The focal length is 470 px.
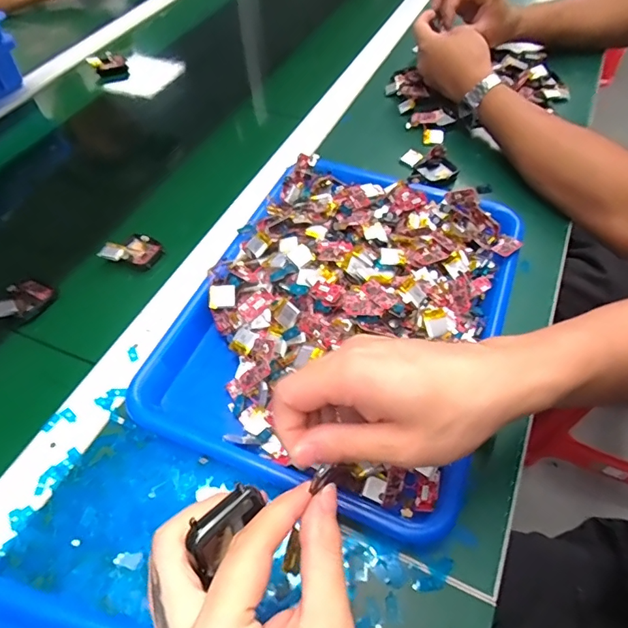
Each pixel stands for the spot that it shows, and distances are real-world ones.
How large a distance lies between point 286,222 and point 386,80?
1.110 ft

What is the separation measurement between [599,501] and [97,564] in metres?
1.027

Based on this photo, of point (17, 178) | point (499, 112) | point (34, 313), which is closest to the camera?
point (34, 313)

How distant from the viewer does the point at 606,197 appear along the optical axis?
0.437m

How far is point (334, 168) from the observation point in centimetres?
49.8

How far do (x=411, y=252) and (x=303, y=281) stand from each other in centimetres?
9.7

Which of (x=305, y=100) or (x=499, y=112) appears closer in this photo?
(x=499, y=112)

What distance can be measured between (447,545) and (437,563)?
0.013 metres

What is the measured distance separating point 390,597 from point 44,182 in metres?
0.736

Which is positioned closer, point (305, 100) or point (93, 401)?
point (93, 401)

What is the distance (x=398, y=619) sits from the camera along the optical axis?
287 mm

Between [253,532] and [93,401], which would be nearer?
[253,532]

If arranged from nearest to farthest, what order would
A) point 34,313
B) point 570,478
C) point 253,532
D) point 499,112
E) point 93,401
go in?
point 253,532, point 93,401, point 34,313, point 499,112, point 570,478

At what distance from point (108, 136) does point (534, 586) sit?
51.88 inches

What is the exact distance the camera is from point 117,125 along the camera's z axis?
1.266 meters

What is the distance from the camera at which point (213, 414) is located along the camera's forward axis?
0.365 meters

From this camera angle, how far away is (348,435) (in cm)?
24.2

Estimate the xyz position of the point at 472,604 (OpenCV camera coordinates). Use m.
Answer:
(0.098, 0.180, 0.291)

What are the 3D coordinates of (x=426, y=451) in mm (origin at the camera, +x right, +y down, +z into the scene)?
(55, 67, 230)

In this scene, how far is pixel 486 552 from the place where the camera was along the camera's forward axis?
31.1 cm

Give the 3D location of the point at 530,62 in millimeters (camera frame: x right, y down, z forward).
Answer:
(298, -347, 649)

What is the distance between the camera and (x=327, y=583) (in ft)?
0.644

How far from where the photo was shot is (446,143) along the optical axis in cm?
57.9
